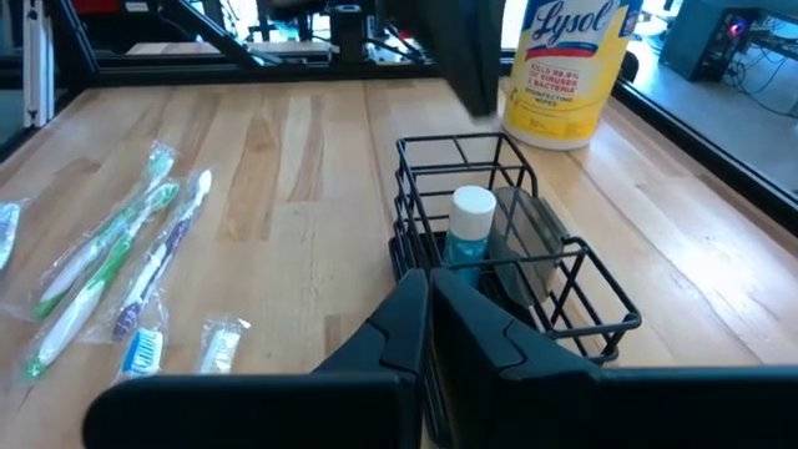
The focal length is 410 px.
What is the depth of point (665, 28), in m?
3.25
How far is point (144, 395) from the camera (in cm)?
3.4
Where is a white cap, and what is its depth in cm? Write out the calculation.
Position in the image: (469, 216)
Edges: (466, 240), (477, 186)
Apparent span = √((477 − 466)² + (240 − 186)²) = 55 px
Physical span ≈ 2.9 cm
Depth = focal length × physical span ÷ apparent span = 410 × 2.9 ÷ 55 = 21.6 cm
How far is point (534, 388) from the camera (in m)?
0.05
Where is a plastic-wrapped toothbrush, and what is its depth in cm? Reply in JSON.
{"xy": [54, 342], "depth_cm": 24.9}
